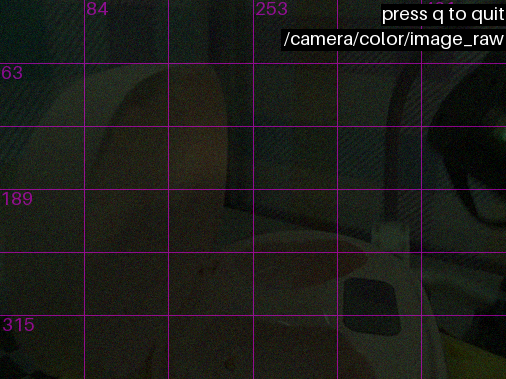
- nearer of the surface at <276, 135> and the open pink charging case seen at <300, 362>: the open pink charging case seen at <300, 362>
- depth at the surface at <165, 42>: 742mm
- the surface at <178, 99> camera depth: 80mm
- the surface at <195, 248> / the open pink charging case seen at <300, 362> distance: 32mm
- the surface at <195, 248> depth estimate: 88mm
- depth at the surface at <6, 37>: 538mm
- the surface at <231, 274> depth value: 81mm
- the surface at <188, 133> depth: 87mm
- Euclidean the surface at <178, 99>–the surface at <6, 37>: 545mm
